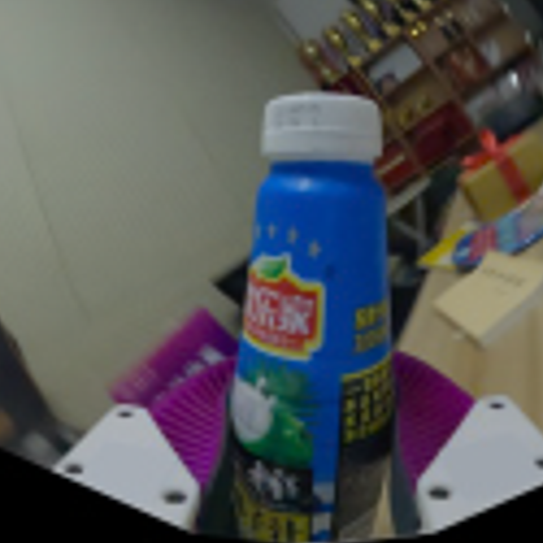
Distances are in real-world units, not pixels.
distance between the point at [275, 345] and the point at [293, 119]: 5.8 cm.
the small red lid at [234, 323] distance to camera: No small red lid visible.
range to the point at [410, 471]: 7.5 cm.
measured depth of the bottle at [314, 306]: 9.2 cm.
